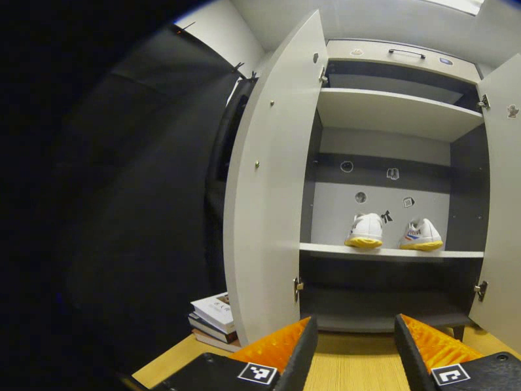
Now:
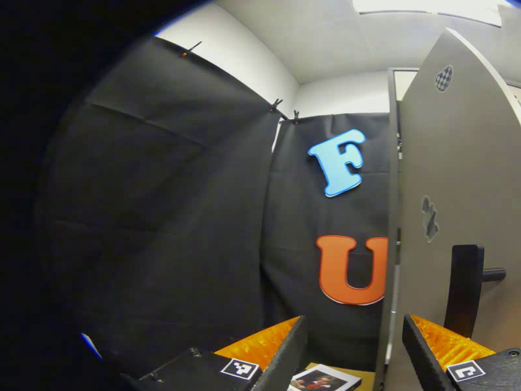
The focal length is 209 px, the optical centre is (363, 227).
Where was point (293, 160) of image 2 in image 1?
[242, 111]
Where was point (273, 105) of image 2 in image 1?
[235, 67]
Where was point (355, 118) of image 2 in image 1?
hidden
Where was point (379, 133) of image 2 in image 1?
hidden
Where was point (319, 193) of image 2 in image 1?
hidden
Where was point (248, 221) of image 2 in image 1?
[198, 160]
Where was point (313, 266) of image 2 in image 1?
hidden
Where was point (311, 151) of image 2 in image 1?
hidden
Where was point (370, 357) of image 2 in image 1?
hidden
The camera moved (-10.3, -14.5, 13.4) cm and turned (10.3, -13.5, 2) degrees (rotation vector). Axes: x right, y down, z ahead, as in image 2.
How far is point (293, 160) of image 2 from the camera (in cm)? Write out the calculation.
Match in image 1: (242, 111)
Lens distortion: too large to triangulate
Depth ≈ 85.7 cm
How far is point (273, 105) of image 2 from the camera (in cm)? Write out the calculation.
Match in image 1: (235, 67)
Lens distortion: too large to triangulate
Depth ≈ 79.0 cm
